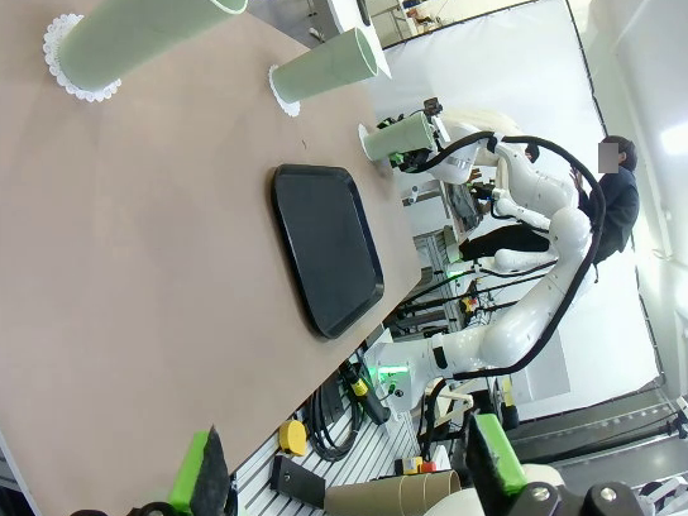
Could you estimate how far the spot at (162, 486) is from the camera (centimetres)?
31.8 centimetres

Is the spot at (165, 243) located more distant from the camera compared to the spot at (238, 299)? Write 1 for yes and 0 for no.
0

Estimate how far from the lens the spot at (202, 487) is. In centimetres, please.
10.6 centimetres

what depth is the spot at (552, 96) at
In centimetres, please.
338.6 centimetres

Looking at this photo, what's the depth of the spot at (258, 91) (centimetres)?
68.8 centimetres

